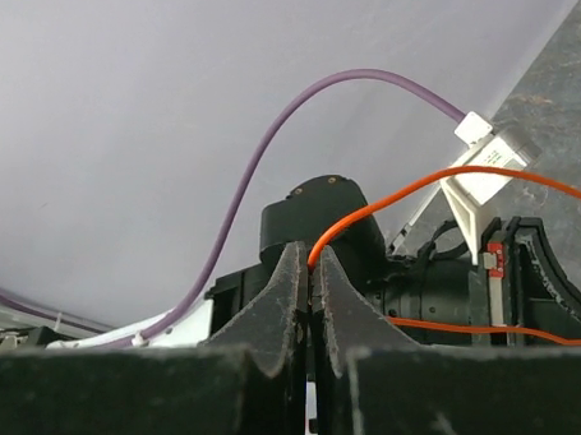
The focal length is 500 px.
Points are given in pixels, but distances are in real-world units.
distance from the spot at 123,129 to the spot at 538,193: 49.9 cm
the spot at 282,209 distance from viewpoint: 30.0 cm
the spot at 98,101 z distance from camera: 60.9 cm
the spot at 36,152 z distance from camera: 62.4 cm
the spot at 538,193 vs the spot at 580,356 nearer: the spot at 580,356
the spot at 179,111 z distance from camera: 63.4 cm
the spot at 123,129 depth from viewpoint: 63.1 cm
